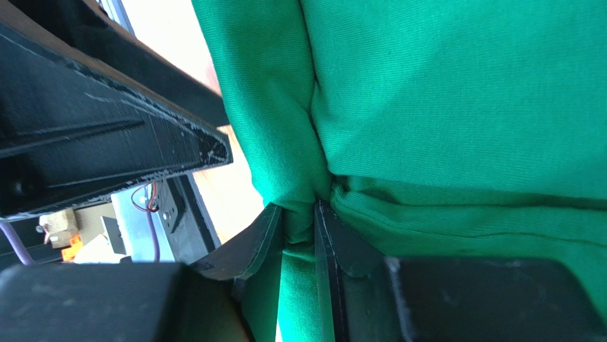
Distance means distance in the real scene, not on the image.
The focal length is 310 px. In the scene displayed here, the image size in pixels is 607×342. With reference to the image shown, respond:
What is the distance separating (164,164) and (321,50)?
3.12 inches

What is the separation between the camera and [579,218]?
7.8 cm

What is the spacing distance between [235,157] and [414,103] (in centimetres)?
15.3

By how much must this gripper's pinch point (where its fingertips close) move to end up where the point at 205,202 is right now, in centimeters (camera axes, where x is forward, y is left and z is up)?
(14.5, 9.1, -1.4)

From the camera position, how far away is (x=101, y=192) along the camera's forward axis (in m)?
0.12

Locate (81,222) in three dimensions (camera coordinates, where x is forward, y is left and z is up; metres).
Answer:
(3.271, 2.359, -0.562)

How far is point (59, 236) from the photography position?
3.12m

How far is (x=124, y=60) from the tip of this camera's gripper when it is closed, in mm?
114

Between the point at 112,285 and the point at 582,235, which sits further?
the point at 582,235

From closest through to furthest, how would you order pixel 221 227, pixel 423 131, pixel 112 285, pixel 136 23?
pixel 112 285, pixel 423 131, pixel 221 227, pixel 136 23

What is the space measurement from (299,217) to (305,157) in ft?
0.09

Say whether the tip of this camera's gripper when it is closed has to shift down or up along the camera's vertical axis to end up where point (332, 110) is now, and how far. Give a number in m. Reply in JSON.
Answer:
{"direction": "up", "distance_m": 0.042}

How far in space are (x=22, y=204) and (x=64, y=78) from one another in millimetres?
49

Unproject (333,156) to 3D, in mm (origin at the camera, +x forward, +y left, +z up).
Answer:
(128, -14, 6)

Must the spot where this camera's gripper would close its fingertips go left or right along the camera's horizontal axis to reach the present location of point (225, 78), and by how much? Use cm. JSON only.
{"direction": "left", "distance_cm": 3.3}

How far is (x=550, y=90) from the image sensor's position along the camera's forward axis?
0.08m

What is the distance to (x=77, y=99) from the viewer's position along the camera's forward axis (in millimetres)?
105

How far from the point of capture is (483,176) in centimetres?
9.1

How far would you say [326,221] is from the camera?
0.11 m

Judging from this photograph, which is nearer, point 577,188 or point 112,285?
point 112,285

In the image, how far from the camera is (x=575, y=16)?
7.2 cm

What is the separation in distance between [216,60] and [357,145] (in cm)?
7.4

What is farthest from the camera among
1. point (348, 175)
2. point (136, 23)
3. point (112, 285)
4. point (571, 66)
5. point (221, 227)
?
point (136, 23)

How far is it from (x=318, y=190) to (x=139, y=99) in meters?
0.08

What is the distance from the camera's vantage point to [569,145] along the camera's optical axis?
7.5 cm

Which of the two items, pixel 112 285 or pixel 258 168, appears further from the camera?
pixel 258 168

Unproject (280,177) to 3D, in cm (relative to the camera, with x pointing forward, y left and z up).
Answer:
(13.0, 0.8, -0.3)
